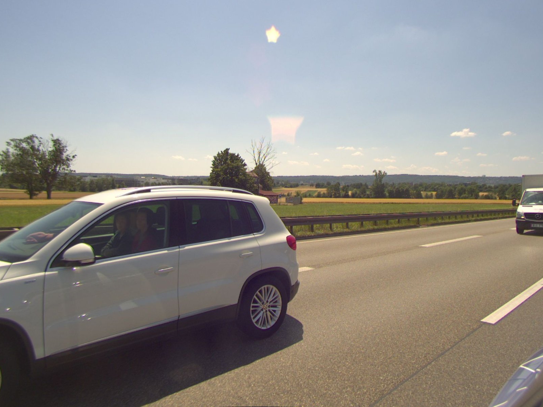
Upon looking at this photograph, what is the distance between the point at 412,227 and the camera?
1945 centimetres

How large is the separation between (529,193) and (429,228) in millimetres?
5071

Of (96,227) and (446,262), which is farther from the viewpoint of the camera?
(446,262)

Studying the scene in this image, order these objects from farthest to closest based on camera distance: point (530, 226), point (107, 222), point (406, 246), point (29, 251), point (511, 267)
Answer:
point (530, 226)
point (406, 246)
point (511, 267)
point (107, 222)
point (29, 251)

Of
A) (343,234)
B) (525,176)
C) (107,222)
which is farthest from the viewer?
(525,176)

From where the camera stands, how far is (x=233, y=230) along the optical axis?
360cm

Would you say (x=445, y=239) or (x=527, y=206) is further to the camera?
(x=527, y=206)

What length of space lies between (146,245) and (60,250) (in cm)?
145

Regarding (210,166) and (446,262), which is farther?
(210,166)

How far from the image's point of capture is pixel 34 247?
313cm

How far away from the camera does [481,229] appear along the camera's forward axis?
18.9m

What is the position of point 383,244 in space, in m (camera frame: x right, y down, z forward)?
(3.93, 1.36, 12.02)

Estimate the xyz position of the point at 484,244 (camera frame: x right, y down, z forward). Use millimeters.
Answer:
(7580, 1382, 12297)

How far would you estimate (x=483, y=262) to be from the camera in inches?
339

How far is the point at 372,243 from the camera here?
40.0 feet

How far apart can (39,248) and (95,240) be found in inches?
18.5

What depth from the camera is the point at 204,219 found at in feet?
12.3

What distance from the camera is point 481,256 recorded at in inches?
375

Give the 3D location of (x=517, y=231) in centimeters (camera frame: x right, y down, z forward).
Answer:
(1223, 135, 1721)

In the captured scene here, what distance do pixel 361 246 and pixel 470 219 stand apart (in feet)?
65.2

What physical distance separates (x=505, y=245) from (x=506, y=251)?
5.56ft

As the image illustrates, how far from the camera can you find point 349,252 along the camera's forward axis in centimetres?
1011

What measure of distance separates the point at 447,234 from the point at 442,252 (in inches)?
250
